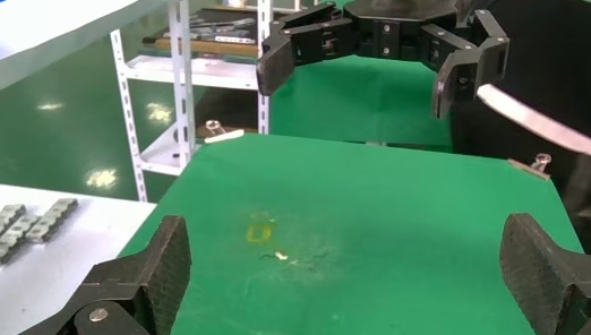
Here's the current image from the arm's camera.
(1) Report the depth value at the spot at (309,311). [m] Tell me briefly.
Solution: It's roughly 0.53 meters from the lens.
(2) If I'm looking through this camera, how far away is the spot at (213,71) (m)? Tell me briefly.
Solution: Approximately 1.46 meters.
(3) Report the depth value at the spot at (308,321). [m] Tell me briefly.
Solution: Looks like 0.52 meters.
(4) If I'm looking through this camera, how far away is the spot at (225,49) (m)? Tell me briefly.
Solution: The depth is 1.53 meters.
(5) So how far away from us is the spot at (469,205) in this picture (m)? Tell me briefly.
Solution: 0.72 meters.
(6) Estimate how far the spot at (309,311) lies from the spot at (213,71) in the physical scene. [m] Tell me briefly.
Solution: 1.06 meters or so.
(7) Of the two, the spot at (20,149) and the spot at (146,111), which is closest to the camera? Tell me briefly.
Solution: The spot at (20,149).
